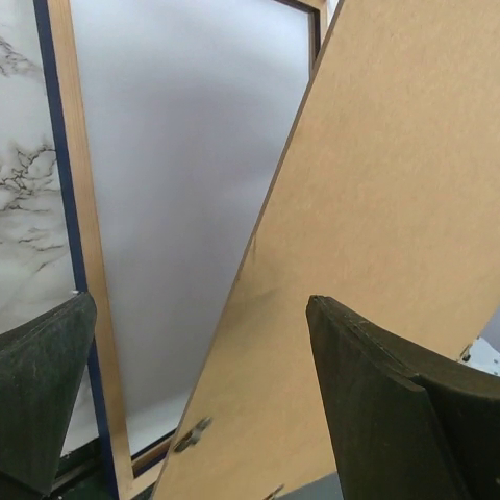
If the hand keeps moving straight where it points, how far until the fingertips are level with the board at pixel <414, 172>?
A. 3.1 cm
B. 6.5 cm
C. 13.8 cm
B
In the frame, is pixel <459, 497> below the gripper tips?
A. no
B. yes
B
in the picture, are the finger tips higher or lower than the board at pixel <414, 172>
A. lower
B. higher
A
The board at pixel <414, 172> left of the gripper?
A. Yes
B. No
B
